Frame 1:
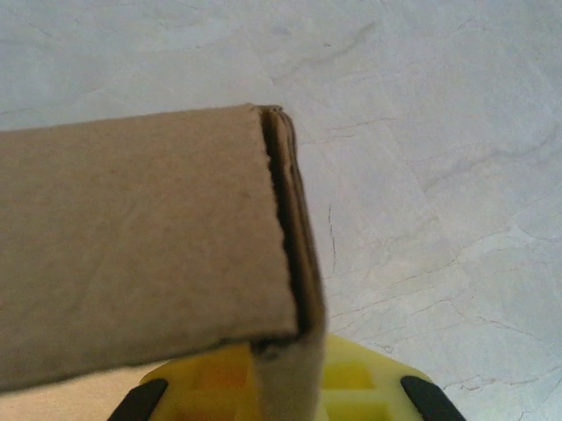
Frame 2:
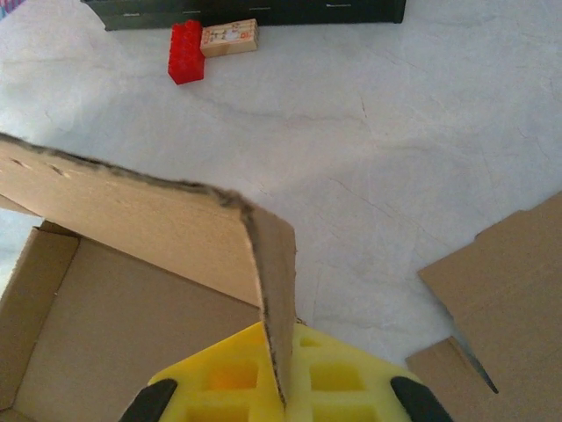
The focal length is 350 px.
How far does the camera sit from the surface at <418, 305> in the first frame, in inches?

10.1 inches.

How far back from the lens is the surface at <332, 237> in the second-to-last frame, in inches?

9.2 inches.

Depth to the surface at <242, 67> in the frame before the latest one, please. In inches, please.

8.4 inches.

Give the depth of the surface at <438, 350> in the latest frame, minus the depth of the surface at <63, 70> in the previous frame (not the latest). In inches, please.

1.6 inches.

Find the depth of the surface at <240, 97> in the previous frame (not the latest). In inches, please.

8.4 inches.

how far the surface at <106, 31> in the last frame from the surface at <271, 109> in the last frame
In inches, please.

10.6 inches.

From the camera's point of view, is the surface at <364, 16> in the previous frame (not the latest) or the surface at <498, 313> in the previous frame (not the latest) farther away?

The surface at <498, 313> in the previous frame (not the latest).

